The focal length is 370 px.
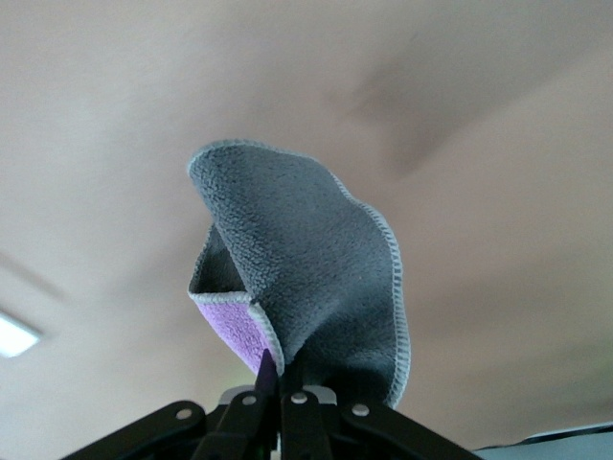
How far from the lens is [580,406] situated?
61.8 cm

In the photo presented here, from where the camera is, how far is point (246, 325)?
151mm

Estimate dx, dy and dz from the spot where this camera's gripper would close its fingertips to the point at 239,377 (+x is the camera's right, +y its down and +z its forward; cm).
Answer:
(-11.0, 19.6, 48.7)

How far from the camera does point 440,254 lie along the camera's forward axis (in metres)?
0.44

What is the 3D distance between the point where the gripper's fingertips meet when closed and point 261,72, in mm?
264

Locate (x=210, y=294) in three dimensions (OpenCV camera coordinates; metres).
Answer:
(-0.043, 0.027, 0.160)

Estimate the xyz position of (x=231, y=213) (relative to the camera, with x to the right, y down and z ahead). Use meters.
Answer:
(-0.029, -0.007, 0.141)

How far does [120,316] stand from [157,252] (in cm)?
17.3

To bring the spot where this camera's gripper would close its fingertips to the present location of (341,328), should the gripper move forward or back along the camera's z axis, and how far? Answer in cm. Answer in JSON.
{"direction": "back", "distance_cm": 1.9}

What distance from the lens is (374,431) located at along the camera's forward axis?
3.89 inches

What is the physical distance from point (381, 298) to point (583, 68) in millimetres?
301

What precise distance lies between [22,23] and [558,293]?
2.086 feet

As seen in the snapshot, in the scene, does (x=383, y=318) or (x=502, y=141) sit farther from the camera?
(x=502, y=141)

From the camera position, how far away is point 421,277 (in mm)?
463

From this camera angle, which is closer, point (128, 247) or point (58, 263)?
point (128, 247)

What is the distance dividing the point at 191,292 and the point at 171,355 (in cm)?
52.6

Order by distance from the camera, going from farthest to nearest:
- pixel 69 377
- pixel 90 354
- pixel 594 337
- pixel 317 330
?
1. pixel 69 377
2. pixel 90 354
3. pixel 594 337
4. pixel 317 330

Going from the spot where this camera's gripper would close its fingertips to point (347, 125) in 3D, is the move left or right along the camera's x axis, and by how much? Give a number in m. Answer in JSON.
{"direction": "right", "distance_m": 0.047}

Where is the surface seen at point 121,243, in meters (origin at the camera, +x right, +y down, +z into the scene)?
(-0.242, 0.016, 0.476)

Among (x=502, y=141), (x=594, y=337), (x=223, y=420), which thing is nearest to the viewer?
(x=223, y=420)

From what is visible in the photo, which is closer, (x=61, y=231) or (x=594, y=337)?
(x=61, y=231)

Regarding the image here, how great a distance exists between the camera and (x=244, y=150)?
0.475 feet

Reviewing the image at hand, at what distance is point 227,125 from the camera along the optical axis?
1.197ft

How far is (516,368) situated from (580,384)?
4.45 inches

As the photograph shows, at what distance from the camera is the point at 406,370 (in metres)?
0.14

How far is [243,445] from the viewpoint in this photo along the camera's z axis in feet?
0.29
